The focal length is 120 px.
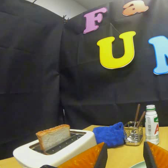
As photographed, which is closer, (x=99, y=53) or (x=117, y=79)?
(x=117, y=79)

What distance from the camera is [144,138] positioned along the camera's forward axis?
467mm

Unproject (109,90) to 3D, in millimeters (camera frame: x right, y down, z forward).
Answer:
(180, 52, 825)

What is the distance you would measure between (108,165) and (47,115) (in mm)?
781

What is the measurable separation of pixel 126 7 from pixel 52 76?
95.9cm

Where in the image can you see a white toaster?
(35, 155)

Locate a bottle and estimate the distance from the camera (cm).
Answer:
(151, 124), 38.6 cm

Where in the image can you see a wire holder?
(133, 133)

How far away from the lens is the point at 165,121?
0.561 m

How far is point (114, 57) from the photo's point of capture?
2.659 ft

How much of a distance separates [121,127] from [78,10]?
157.2 centimetres

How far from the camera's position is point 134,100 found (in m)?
0.705

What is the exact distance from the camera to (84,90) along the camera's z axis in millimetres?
960

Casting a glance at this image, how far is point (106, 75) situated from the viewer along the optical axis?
84.7 centimetres

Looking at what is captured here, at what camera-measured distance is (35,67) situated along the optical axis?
3.100 ft

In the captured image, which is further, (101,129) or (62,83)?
(62,83)

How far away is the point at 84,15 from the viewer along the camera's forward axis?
106.1 cm

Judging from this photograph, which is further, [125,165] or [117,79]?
[117,79]

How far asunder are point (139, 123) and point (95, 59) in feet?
2.082

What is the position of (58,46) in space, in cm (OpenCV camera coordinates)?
(-29.3, -42.7, 114.2)

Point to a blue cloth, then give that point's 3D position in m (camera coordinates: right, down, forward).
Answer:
(109, 134), at (0.106, 0.270, 0.493)
